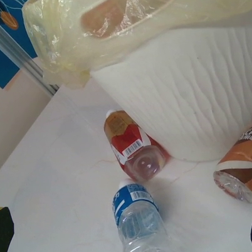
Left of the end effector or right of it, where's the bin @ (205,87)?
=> For the bin @ (205,87), it's right.
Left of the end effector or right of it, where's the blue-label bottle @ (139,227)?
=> For the blue-label bottle @ (139,227), it's right.
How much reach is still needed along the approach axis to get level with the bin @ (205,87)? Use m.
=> 0.190 meters in the pointing direction.
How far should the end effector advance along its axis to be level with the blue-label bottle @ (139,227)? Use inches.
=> Roughly 5.8 inches.
